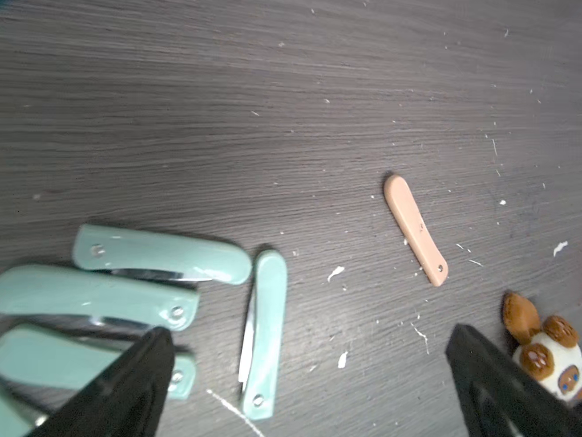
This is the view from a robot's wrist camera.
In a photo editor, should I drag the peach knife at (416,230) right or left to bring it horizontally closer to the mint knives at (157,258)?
left
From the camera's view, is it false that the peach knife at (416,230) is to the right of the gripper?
no
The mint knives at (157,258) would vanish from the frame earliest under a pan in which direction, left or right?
right
